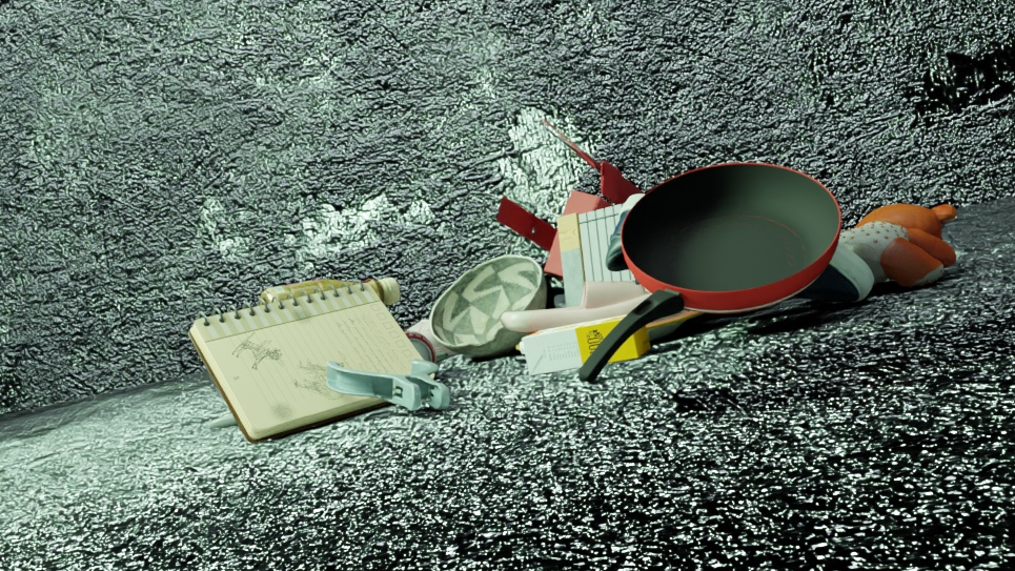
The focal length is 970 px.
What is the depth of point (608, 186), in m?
1.43
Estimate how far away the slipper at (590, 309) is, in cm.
118.0
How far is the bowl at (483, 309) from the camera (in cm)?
135.7
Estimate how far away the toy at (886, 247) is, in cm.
110.4
